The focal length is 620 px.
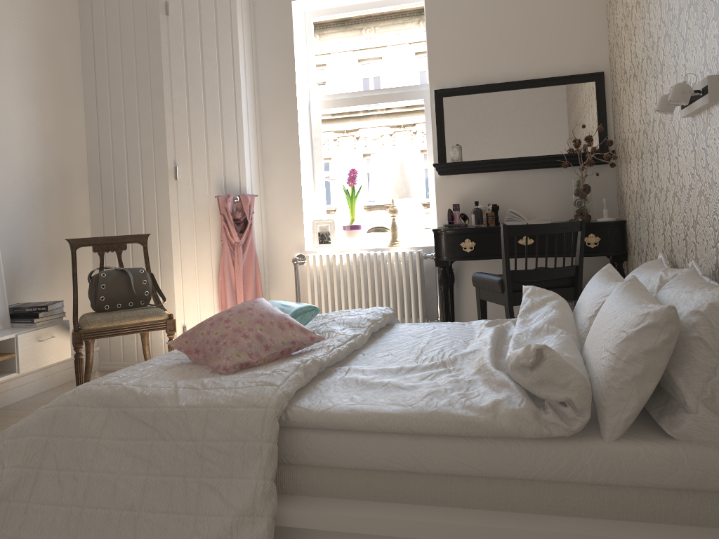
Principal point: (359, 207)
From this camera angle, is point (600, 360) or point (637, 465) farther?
point (600, 360)

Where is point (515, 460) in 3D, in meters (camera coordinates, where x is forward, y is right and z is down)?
(1.38, 0.35, 0.56)

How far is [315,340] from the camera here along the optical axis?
2.00 meters

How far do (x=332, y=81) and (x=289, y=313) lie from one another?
2.74 metres

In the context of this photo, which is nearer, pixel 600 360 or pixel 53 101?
pixel 600 360

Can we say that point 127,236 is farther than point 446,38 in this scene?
No

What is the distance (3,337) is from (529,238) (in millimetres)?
2827

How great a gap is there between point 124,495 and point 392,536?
67cm

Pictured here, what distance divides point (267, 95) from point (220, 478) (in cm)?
335

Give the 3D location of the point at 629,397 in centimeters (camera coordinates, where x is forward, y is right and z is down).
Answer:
(135, 59, 41)

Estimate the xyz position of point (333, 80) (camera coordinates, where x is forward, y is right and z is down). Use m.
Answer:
(4.63, -0.20, -0.95)

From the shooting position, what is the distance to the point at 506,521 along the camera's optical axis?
1325mm

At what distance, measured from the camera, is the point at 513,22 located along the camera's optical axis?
399 cm

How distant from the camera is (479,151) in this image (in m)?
4.05

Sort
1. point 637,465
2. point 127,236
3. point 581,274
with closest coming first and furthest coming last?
point 637,465 → point 581,274 → point 127,236

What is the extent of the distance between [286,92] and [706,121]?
3101mm

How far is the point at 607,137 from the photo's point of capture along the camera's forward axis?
382cm

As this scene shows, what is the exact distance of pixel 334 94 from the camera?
4609 mm

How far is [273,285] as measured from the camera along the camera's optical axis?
14.7 ft

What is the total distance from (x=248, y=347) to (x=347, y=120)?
293 cm

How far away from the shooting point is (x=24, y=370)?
3.12 meters

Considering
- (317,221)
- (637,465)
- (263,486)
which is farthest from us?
(317,221)

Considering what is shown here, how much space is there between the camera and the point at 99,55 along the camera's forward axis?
4093 millimetres
